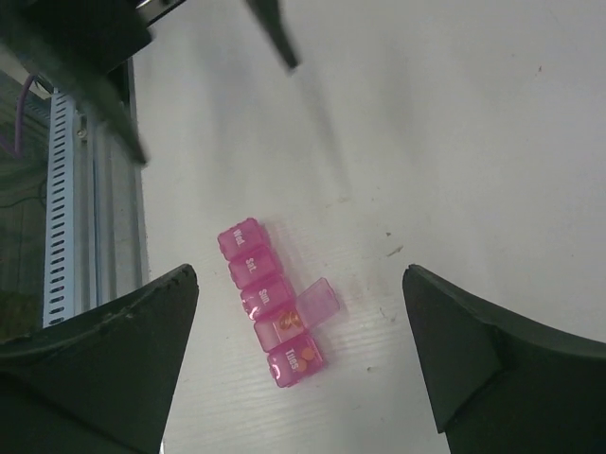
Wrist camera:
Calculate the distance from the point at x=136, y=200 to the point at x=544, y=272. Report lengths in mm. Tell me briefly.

The distance from the point at x=136, y=200 to the point at x=544, y=272 is 390 mm.

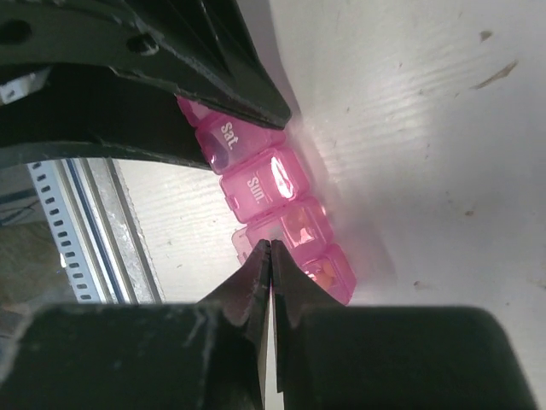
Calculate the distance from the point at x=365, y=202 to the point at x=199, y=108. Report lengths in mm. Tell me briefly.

The distance from the point at x=365, y=202 to the point at x=199, y=108 is 97 mm.

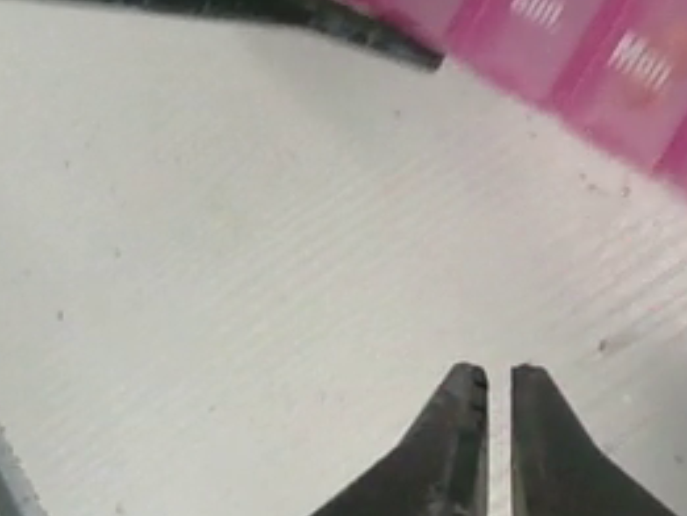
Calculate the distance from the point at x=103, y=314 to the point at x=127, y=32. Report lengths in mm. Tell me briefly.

The distance from the point at x=103, y=314 to the point at x=127, y=32 is 92 mm.

